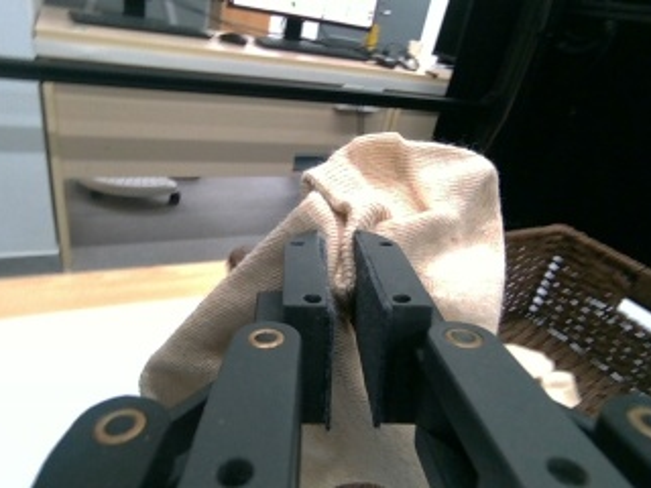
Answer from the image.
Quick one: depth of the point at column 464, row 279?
In this image, the depth of the point at column 464, row 279 is roughly 5.3 in.
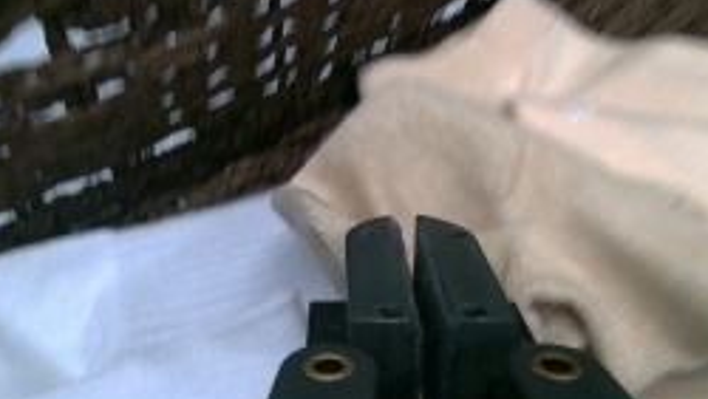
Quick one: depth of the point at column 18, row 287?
In this image, the depth of the point at column 18, row 287 is roughly 5.5 in.
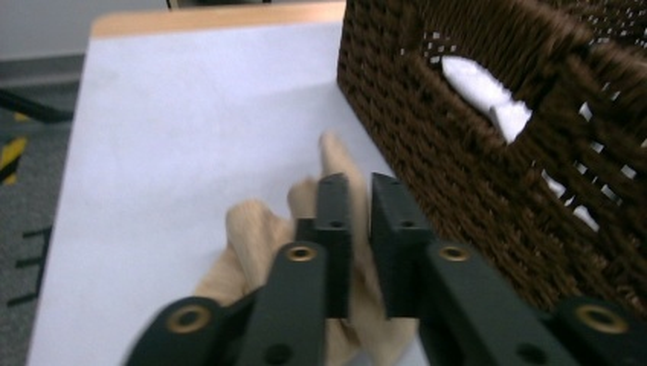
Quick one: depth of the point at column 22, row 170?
In this image, the depth of the point at column 22, row 170 is roughly 38.3 in.
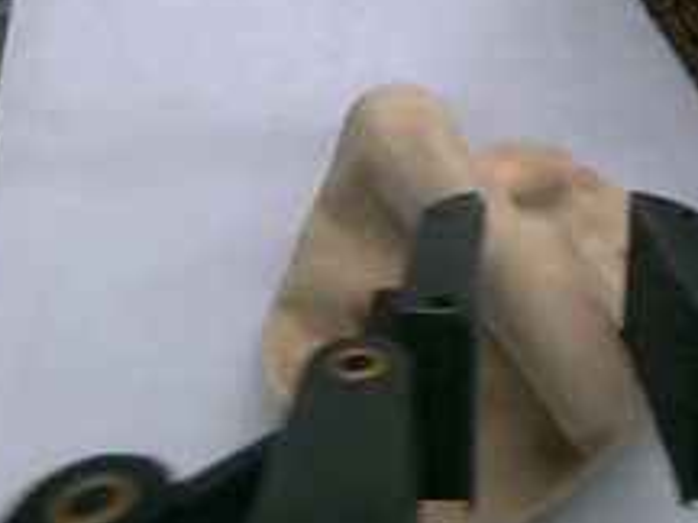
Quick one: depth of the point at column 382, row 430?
In this image, the depth of the point at column 382, row 430 is roughly 2.5 in.
